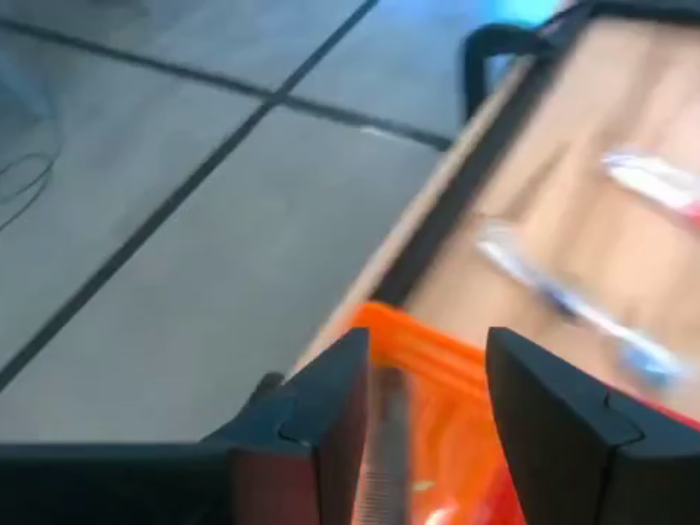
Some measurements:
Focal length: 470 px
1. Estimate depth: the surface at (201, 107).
The surface at (201, 107) sits about 2.195 m away.
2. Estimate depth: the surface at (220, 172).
The surface at (220, 172) sits about 1.899 m away.
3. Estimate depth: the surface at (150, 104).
The surface at (150, 104) sits about 2.333 m away.
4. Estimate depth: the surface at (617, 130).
The surface at (617, 130) sits about 0.388 m away.
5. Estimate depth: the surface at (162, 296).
The surface at (162, 296) sits about 1.637 m away.
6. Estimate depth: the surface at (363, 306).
The surface at (363, 306) sits about 0.297 m away.
